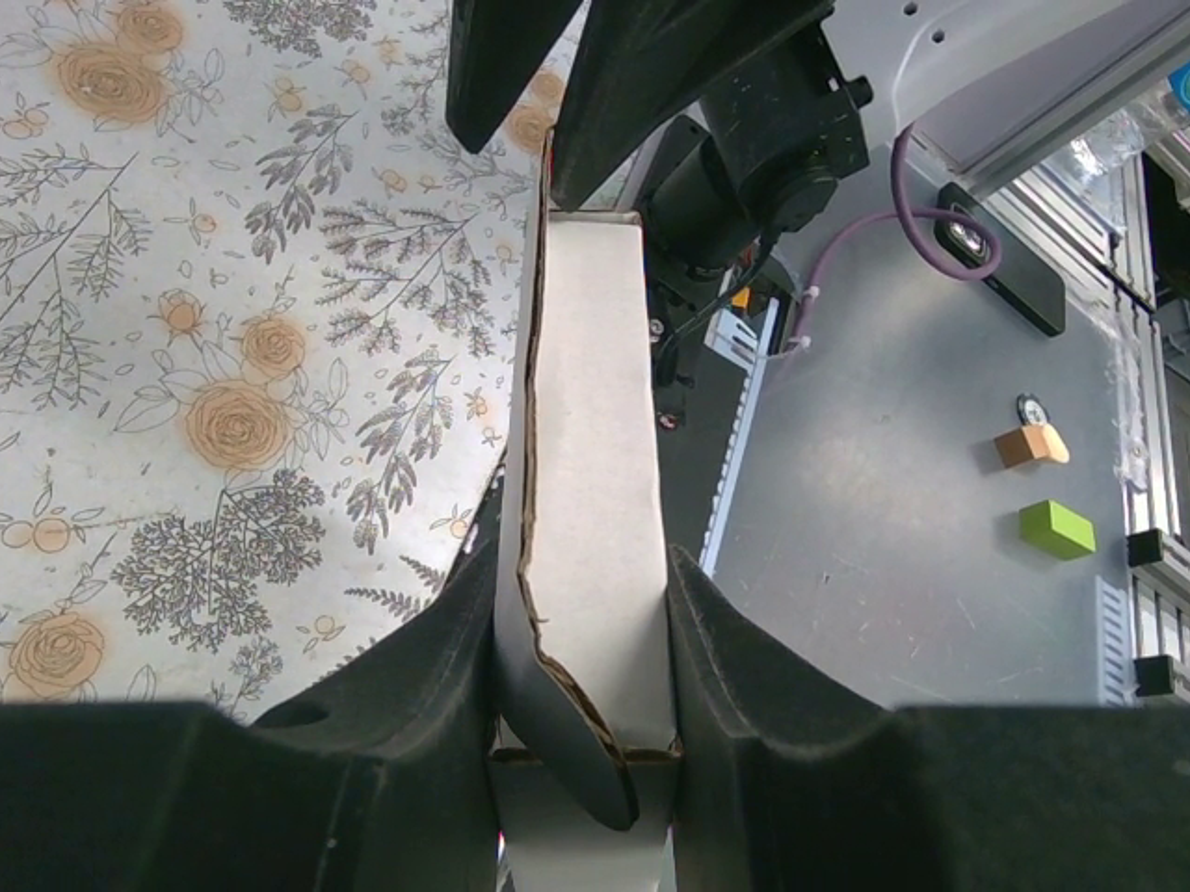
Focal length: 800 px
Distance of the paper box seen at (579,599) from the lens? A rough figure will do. 11 centimetres
